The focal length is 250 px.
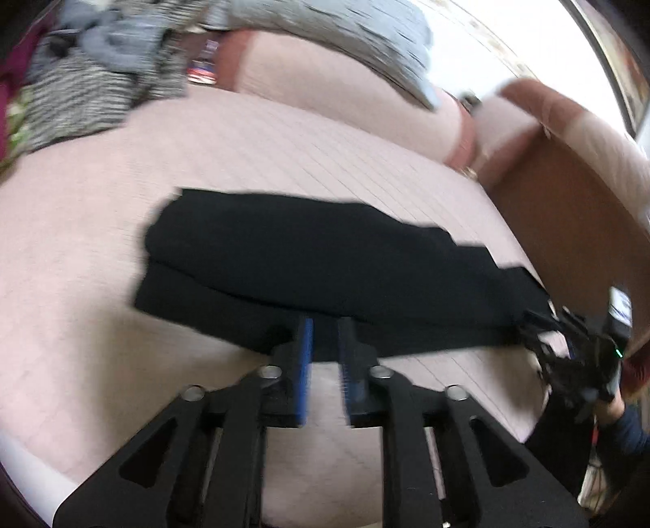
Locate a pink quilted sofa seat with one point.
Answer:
(81,325)

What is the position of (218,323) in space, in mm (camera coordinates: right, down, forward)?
(-66, 37, 146)

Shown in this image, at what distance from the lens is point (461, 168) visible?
0.66 m

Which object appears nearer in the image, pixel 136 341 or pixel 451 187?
pixel 136 341

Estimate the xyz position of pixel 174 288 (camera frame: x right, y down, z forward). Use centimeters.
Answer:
(-9.9, 1.6, 14.6)

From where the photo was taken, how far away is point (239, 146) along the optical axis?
0.31 metres

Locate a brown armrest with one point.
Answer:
(569, 228)

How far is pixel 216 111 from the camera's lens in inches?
14.45

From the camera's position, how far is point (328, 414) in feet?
0.48

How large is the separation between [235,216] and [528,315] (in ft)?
1.09

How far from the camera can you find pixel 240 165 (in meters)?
0.28

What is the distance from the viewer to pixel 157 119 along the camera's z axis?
0.29m

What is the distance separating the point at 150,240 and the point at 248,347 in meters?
0.11

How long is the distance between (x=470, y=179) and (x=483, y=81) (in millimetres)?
473

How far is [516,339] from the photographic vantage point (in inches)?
9.21

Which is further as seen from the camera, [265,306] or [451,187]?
[451,187]

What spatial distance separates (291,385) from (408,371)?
0.14m

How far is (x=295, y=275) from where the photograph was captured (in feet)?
0.55

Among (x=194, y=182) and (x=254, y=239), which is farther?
(x=194, y=182)
